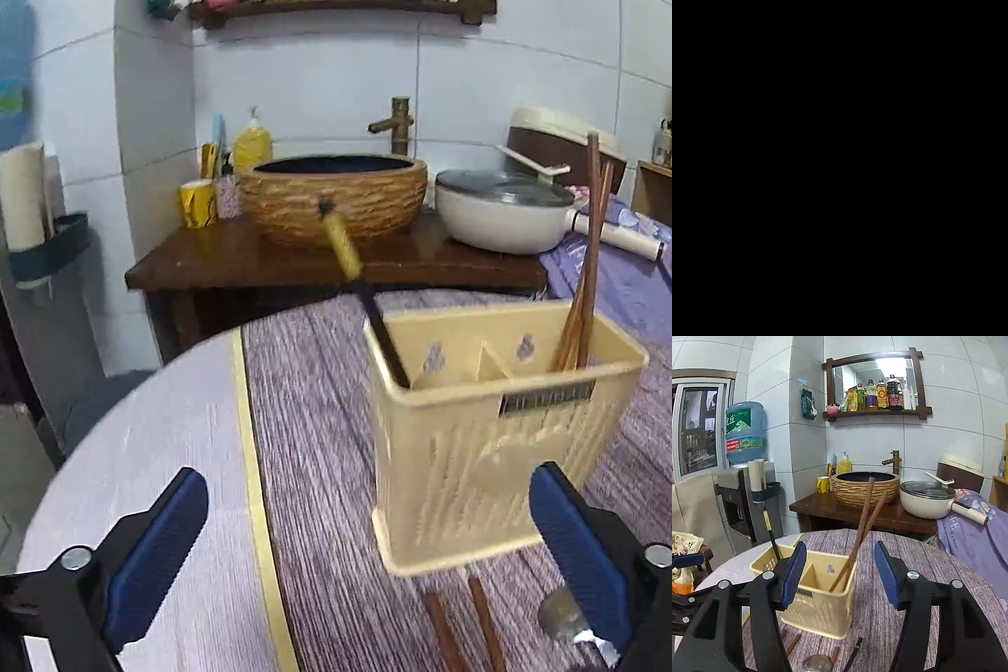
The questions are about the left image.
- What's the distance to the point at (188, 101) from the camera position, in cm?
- 96.4 cm
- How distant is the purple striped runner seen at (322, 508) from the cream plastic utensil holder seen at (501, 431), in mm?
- 165 mm
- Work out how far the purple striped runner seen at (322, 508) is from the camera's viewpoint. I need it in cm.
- 29.8 cm
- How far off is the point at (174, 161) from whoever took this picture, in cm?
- 93.7 cm
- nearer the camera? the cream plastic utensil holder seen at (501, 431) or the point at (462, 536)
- The cream plastic utensil holder seen at (501, 431)
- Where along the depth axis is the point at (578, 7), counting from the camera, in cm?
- 78.3 cm
